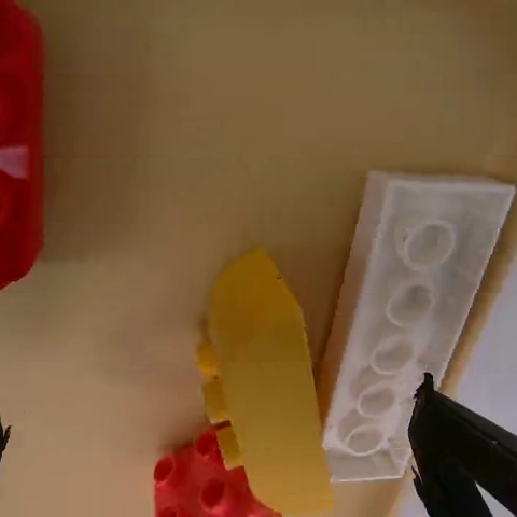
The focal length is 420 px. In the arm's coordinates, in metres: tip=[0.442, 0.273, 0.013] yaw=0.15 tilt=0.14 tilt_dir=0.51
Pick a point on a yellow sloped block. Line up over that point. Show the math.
Yellow sloped block: pixel (267, 378)
Spot straight below the gripper: (197, 360)
Error right in the image ≈ 0.013 m
Error up in the image ≈ 0.009 m, ignoring height (the point only appears below the landing spot because of the viewpoint)
Image right, in the arm's axes = (cos(yaw), sin(yaw)) = (cos(0.15), sin(0.15)) = (0.989, 0.149)
Image up, in the arm's axes = (-sin(yaw), cos(yaw)) = (-0.149, 0.989)
Move = error right × image right + error up × image up = 0.013 × (0.989, 0.149) + 0.009 × (-0.149, 0.989) = (0.012, 0.011) m
Target = tip + move = (0.442, 0.273) + (0.012, 0.011) = (0.454, 0.284) m
Length of the move = √(0.012² + 0.011²) = 0.016 m
Lined up before moving (within 0.02 m)? 0.016 < 0.02, so yes
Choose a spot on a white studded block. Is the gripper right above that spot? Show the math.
White studded block: pixel (411, 323)
Spot straight below the gripper: (197, 360)
Error right in the image ≈ 0.056 m
Error up in the image ≈ 0.010 m
Image right, in the arm's axes = (cos(yaw), sin(yaw)) = (cos(0.15), sin(0.15)) = (0.989, 0.149)
Image up, in the arm's axes = (-sin(yaw), cos(yaw)) = (-0.149, 0.989)
Move = error right × image right + error up × image up = 0.056 × (0.989, 0.149) + 0.010 × (-0.149, 0.989) = (0.054, 0.018) m
Target = tip + move = (0.442, 0.273) + (0.054, 0.018) = (0.496, 0.291) m
Length of the move = √(0.054² + 0.018²) = 0.057 m
Lined up (within 0.02 m)? 0.057 ≥ 0.02, so no
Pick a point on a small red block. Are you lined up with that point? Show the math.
Small red block: pixel (208, 490)
Spot straight below the gripper: (197, 360)
Error right in the image ≈ 0.001 m
Error up in the image ≈ -0.036 m
Image right, in the arm's axes = (cos(yaw), sin(yaw)) = (cos(0.15), sin(0.15)) = (0.989, 0.149)
Image up, in the arm's axes = (-sin(yaw), cos(yaw)) = (-0.149, 0.989)
Move = error right × image right + error up × image up = 0.001 × (0.989, 0.149) + (-0.036) × (-0.149, 0.989) = (0.006, -0.035) m
Target = tip + move = (0.442, 0.273) + (0.006, -0.035) = (0.448, 0.238) m
Length of the move = √(0.006² + (-0.035)²) = 0.036 m
Lined up (within 0.02 m)? 0.036 ≥ 0.02, so no
